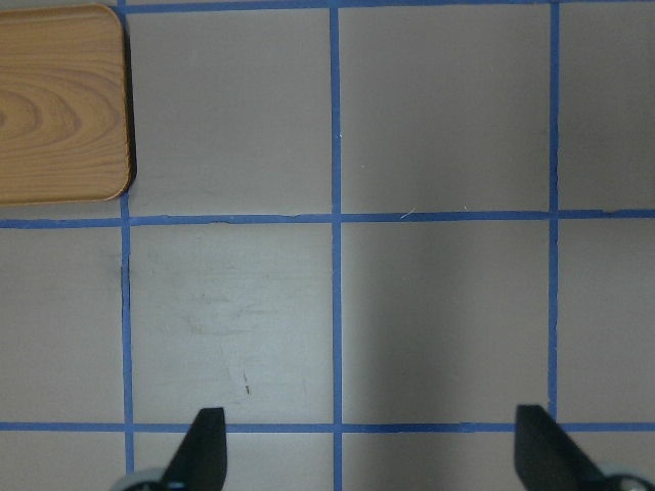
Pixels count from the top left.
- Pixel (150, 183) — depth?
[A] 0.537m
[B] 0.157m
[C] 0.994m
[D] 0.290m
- A
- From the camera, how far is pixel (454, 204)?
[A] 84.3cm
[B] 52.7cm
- B
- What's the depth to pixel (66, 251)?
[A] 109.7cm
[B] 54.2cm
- B
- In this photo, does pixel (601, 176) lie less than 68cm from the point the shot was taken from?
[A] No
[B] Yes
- B
